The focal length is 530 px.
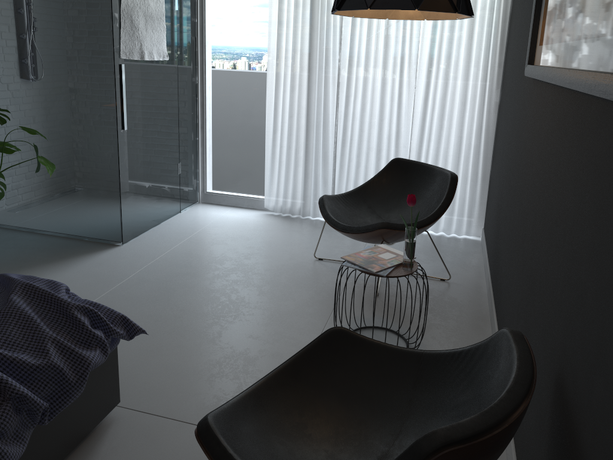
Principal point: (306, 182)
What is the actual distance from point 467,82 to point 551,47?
209 cm

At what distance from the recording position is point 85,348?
5.41 ft

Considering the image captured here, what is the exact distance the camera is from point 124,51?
3.57m

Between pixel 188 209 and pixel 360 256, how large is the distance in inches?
98.5

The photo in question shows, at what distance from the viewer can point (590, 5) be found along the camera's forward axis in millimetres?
1385

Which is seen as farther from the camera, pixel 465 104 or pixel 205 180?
pixel 205 180

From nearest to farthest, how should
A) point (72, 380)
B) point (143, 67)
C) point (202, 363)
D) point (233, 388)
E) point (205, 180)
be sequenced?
point (72, 380)
point (233, 388)
point (202, 363)
point (143, 67)
point (205, 180)

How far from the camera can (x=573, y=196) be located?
1.38 m

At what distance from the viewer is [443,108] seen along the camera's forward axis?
4040 mm

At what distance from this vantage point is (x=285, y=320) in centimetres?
283

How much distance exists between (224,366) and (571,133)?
5.73ft

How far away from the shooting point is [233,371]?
2.37 meters

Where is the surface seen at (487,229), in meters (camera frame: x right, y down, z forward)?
(1.31, 0.34, 3.84)

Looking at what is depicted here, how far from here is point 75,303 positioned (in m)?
1.68

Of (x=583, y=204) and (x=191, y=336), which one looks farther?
(x=191, y=336)

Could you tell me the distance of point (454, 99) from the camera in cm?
403

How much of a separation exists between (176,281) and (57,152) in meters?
1.39

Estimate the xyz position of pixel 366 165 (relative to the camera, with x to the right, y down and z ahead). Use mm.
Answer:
(492, -145, 4322)

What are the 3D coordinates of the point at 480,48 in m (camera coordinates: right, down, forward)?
(1.28, -0.99, 3.89)

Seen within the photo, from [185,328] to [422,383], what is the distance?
4.75 feet

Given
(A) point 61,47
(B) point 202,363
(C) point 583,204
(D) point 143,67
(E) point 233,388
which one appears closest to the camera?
(C) point 583,204

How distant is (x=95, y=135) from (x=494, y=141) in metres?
2.91

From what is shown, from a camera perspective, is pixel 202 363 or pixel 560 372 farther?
pixel 202 363
